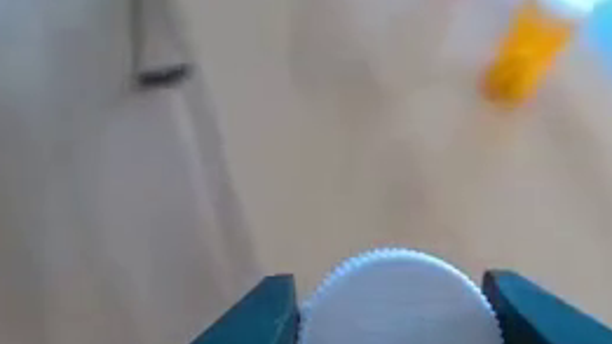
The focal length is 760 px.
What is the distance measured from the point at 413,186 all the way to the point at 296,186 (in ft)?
0.16

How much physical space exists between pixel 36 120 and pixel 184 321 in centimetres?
15.6

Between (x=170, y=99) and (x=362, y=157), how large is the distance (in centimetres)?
21.6

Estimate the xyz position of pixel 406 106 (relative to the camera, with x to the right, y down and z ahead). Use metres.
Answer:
(0.043, -0.028, 0.324)

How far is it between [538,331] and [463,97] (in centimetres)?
25.9

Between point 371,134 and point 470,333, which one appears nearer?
point 470,333

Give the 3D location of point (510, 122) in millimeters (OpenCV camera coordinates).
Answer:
(89, -21, 329)

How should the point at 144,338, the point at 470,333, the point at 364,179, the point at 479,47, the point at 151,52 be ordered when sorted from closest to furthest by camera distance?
the point at 470,333 < the point at 364,179 < the point at 479,47 < the point at 144,338 < the point at 151,52

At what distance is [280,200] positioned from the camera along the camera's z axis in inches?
11.31

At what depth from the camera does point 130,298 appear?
412 millimetres

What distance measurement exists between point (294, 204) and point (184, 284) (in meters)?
0.16

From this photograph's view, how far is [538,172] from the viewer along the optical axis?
1.044 feet

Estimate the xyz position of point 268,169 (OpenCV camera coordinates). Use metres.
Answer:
(-0.014, -0.001, 0.294)

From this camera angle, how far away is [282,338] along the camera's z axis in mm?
85

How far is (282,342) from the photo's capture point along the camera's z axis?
0.278 ft

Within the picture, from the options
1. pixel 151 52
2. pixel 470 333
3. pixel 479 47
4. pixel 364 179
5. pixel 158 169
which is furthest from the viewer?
pixel 151 52

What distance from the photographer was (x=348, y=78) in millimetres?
326

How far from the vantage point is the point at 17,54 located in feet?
1.59

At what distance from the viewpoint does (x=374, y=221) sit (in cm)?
29.0

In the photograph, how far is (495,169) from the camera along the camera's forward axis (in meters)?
0.32

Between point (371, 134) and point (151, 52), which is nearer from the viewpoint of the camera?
point (371, 134)

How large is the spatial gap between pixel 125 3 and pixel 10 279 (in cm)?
21.2

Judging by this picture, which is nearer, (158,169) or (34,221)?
(34,221)
